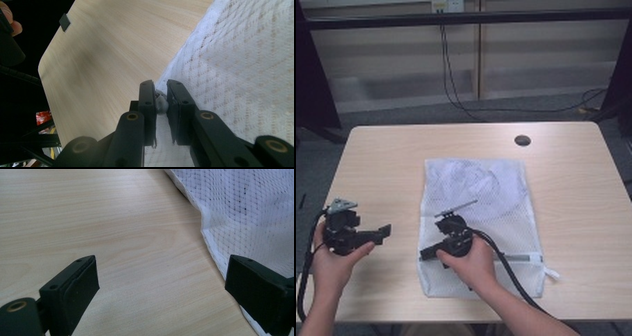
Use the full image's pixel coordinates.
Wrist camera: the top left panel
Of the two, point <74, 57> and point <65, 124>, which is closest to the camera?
point <65, 124>
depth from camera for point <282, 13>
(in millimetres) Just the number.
84
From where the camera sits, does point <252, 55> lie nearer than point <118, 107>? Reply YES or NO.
YES
